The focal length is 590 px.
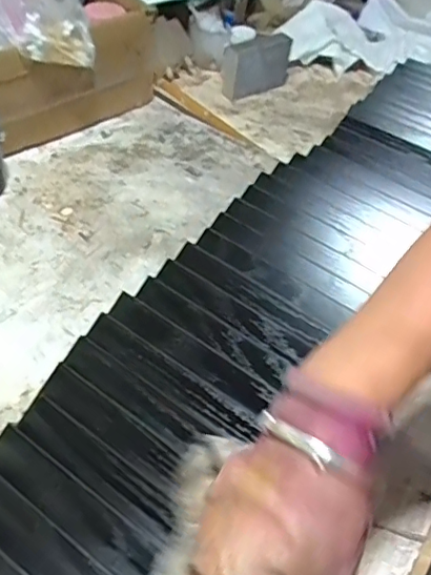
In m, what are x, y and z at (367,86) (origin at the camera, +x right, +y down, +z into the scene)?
(0.241, -0.319, 0.977)

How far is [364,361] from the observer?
10.57 inches

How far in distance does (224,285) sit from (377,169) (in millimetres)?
255

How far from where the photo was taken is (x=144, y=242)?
2.077 ft

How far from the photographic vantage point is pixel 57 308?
553 millimetres

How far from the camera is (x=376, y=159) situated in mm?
684

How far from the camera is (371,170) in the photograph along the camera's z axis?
653mm

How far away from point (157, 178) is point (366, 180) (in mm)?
242

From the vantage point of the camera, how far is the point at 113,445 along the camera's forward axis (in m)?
0.394

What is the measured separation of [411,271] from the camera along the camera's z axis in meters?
0.291

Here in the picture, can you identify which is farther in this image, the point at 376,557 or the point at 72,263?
the point at 72,263

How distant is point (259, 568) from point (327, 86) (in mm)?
873

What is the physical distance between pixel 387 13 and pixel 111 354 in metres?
0.949

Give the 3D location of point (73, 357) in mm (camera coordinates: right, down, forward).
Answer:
(-107, 53, 439)

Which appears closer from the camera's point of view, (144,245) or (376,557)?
(376,557)

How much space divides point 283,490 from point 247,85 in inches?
30.60

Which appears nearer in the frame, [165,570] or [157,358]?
[165,570]

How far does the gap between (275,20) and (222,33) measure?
158 mm

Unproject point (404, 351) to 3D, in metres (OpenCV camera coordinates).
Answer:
(0.085, 0.029, 0.272)

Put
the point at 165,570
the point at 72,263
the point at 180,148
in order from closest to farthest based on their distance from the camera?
1. the point at 165,570
2. the point at 72,263
3. the point at 180,148

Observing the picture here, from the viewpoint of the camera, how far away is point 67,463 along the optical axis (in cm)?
38.4

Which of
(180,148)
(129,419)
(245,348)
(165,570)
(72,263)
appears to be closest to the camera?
(165,570)

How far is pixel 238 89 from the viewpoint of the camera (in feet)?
3.006
